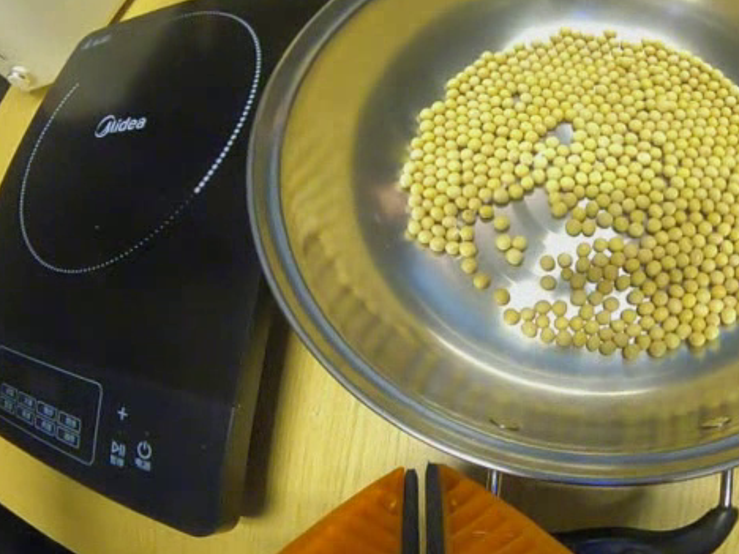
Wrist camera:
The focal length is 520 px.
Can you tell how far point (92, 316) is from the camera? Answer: The depth is 22.5 cm.
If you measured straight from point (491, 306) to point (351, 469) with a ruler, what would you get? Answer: Roughly 10.0 cm.
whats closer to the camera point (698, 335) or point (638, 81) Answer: Point (698, 335).
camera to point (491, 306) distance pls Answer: Approximately 19.6 cm.
